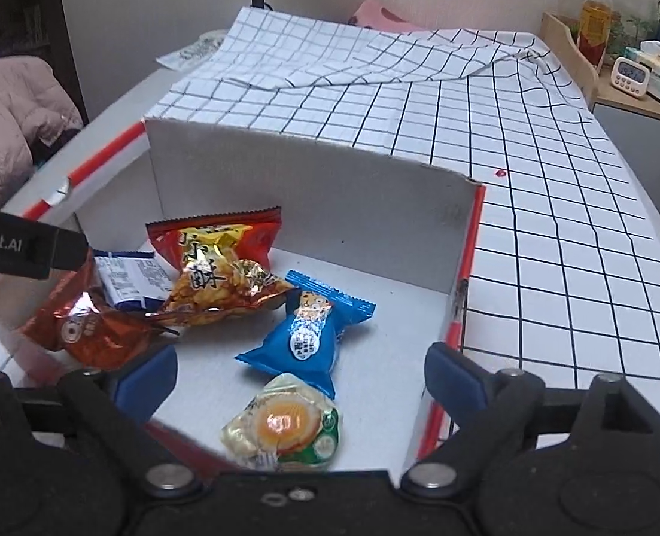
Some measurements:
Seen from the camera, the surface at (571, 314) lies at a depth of 33.9 cm.
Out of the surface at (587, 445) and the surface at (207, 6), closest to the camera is the surface at (587, 445).
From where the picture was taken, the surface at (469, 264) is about 22.7 cm away.
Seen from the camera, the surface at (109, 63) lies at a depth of 105.3 cm.
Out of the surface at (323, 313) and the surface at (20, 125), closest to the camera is the surface at (323, 313).
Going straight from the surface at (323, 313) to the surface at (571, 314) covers 21.6 cm.
